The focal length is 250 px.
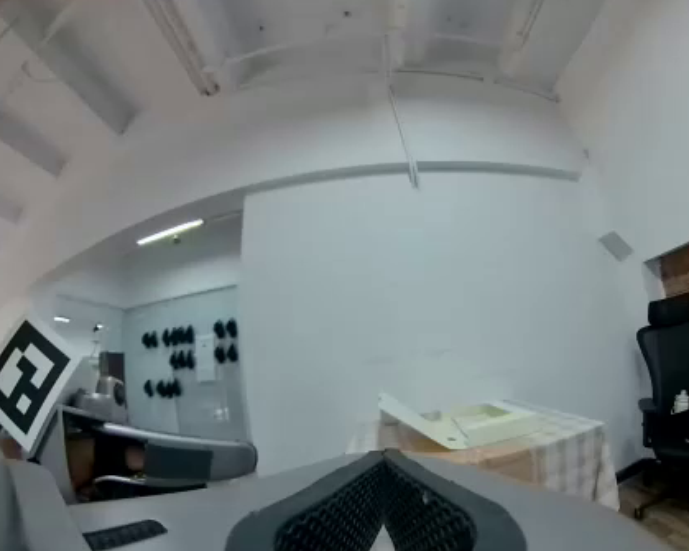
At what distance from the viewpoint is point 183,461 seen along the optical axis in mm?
107

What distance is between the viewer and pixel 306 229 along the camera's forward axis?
1452mm

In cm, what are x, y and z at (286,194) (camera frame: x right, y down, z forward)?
(-35.6, -50.0, 156.1)

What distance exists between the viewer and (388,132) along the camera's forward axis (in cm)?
157.4

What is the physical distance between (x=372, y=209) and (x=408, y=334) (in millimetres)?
733

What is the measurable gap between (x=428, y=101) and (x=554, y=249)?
1362 mm

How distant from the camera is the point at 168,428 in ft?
10.224

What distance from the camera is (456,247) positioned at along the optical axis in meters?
1.288

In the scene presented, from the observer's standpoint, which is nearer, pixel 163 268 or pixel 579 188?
pixel 579 188

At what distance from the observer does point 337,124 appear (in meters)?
1.659

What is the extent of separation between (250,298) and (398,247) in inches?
33.59

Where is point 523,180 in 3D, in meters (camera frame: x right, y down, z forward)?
(1.134, -0.683, 1.388)

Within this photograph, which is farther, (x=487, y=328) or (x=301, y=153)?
(x=301, y=153)

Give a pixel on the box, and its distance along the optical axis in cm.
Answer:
[464, 416], 80.2 cm

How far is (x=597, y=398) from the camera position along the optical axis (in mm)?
866

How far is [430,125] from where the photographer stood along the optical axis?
5.114 ft

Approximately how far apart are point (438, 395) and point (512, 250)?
35.84 inches
